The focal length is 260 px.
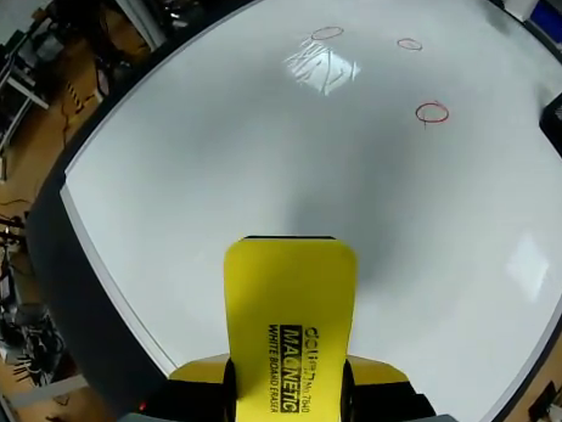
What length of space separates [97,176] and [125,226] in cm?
9.3

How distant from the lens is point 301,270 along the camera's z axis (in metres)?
0.085

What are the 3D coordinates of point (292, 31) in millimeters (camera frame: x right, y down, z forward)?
(12, -234, 270)

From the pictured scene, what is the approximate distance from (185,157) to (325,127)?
0.445 feet

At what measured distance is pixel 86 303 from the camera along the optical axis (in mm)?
217

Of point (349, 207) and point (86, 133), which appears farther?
point (86, 133)

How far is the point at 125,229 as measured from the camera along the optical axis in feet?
0.751

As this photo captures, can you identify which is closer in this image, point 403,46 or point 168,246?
point 168,246

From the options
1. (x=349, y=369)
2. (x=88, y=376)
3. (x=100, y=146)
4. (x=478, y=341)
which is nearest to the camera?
(x=349, y=369)

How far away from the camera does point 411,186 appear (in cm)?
20.0

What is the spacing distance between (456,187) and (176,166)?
0.868 feet

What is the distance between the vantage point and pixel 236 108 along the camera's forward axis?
24.4 centimetres

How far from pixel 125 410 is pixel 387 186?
0.355m

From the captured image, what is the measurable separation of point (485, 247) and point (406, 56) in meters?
0.229

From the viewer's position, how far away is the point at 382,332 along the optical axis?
0.172 m

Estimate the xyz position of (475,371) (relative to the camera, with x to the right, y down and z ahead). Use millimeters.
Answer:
(177, 137, 146)

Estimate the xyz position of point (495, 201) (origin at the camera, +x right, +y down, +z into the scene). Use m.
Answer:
(0.206, -0.019, 0.184)

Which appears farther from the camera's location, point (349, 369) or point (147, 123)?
point (147, 123)

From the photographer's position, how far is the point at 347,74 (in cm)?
23.9

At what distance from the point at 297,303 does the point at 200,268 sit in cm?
14.5

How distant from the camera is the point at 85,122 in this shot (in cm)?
29.5

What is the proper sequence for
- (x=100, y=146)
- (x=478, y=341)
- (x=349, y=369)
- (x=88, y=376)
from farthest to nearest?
1. (x=100, y=146)
2. (x=88, y=376)
3. (x=478, y=341)
4. (x=349, y=369)

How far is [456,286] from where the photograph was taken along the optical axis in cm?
17.2
